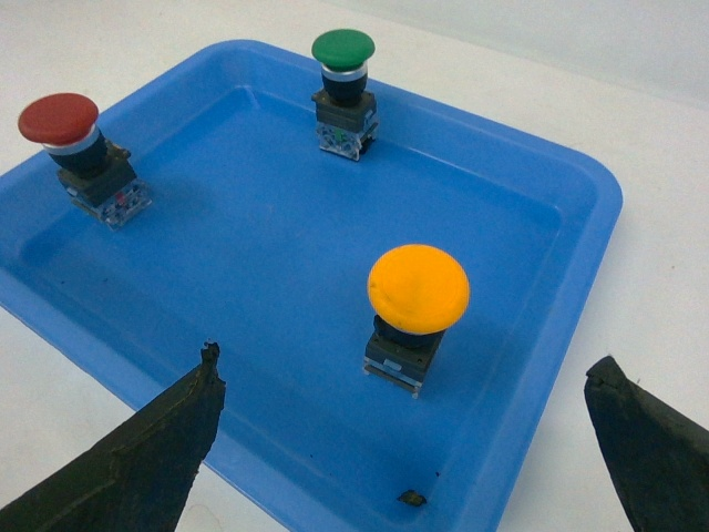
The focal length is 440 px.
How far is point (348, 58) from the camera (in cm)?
25.8
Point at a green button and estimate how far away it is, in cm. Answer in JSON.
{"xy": [342, 47], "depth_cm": 26.3}
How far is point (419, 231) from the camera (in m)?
0.279
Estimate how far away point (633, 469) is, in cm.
8.6
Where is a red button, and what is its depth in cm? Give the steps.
Location: (59, 119)
Edges: (18, 119), (96, 119)
Apparent size = 96 - 18 = 78 px
Real size: about 3.8 cm
Depth = focal length * real size / apparent size = 440 * 3.8 / 78 = 21.4 cm
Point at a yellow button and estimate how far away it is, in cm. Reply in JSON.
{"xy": [419, 287], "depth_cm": 16.4}
